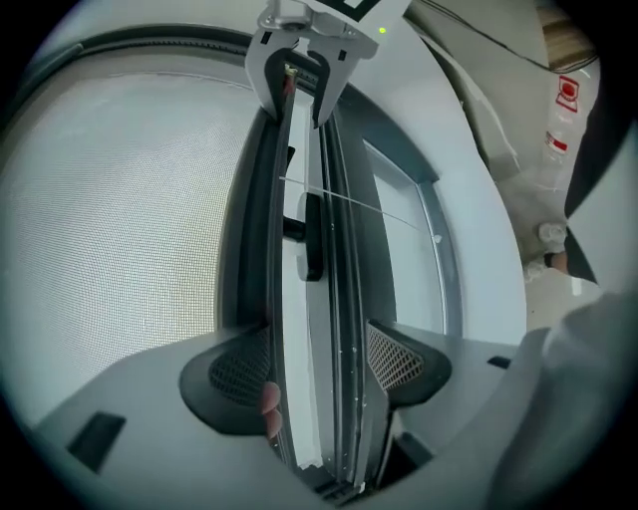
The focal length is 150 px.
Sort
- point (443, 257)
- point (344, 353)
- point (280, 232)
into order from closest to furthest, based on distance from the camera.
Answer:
point (280, 232)
point (344, 353)
point (443, 257)

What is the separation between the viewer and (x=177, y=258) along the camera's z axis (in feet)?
0.41

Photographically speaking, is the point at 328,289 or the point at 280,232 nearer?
the point at 280,232

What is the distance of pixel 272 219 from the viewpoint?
0.10 meters

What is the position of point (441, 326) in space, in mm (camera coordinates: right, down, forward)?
(533, 320, 509)

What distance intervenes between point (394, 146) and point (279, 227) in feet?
2.03

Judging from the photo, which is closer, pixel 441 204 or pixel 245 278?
pixel 245 278

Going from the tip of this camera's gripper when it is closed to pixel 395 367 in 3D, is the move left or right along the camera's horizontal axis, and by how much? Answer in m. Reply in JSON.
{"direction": "right", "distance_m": 0.025}

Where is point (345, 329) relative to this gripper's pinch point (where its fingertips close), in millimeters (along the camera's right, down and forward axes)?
(19, 24, 32)

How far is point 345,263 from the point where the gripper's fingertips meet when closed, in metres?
0.07

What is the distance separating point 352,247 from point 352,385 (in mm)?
149

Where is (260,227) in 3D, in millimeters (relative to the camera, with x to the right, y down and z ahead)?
(-38, -17, 95)

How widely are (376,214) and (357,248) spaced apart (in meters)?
0.08

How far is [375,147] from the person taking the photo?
469mm

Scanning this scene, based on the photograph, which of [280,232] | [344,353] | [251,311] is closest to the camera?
[251,311]

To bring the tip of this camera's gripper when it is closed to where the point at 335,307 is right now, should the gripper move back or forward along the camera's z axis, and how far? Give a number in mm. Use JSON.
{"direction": "forward", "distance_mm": 40}

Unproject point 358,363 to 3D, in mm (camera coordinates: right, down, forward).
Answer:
(41, 114, 132)

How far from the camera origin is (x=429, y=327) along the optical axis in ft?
1.51

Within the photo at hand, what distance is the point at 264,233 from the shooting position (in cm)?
9.6

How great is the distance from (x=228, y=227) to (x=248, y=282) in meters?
0.04

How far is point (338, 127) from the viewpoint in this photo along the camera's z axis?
0.21 m

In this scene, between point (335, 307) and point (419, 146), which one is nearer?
point (335, 307)

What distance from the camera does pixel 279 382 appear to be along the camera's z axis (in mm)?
76

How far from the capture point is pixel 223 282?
0.08 m

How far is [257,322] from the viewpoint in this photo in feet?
0.26

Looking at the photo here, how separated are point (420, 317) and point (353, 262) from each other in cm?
47.4

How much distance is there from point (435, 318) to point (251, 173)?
0.73m
